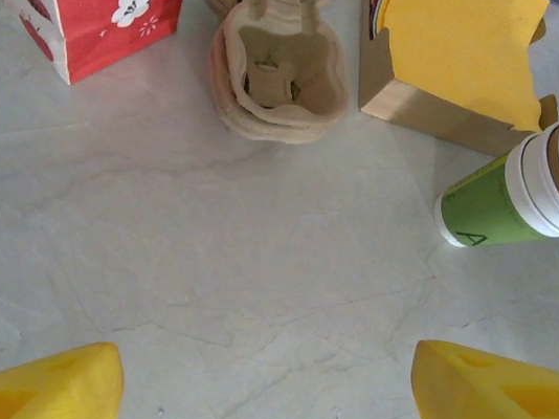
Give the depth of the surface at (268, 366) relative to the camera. 31.4 centimeters, roughly.
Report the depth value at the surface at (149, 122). 33.4 centimeters from the camera.
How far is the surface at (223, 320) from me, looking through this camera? That's 31.1 centimeters.
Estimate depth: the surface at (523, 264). That's 44.8 centimeters.
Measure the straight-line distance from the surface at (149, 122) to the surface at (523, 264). I get 40.8 centimeters.
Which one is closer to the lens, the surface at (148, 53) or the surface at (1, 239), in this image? I'd say the surface at (1, 239).
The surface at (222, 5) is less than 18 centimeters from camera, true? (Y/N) N
